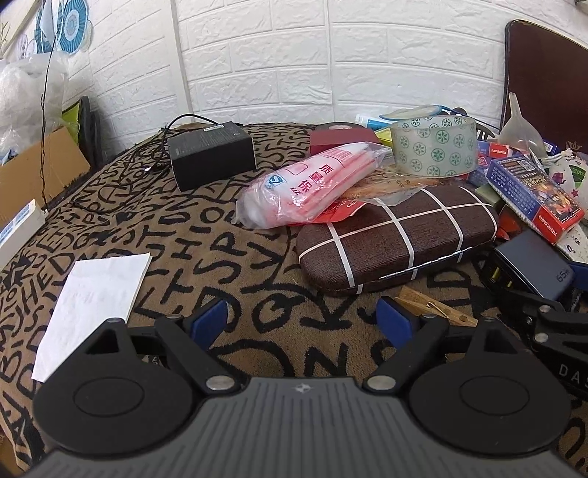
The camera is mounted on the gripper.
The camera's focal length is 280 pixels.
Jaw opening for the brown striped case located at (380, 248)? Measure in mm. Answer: 43
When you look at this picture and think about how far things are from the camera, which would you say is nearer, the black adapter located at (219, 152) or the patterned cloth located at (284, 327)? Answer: patterned cloth
